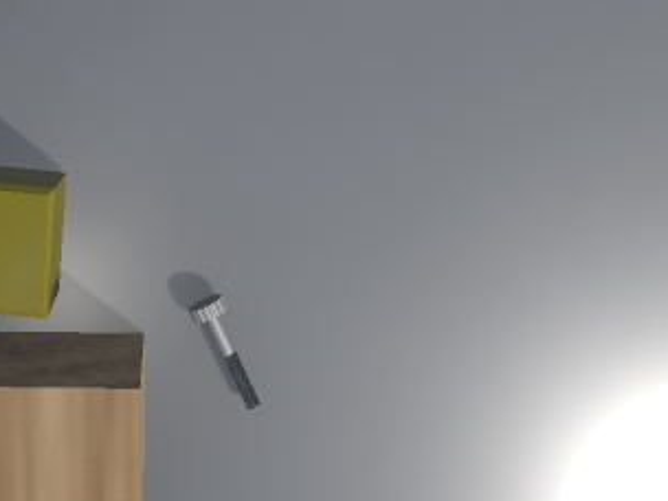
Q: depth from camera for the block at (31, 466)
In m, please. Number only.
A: 0.167
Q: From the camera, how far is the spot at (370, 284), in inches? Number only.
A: 8.1
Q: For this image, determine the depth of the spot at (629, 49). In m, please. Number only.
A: 0.204
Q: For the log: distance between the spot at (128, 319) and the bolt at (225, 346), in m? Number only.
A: 0.020
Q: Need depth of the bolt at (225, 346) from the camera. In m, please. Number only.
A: 0.198
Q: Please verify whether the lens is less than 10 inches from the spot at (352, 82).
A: yes
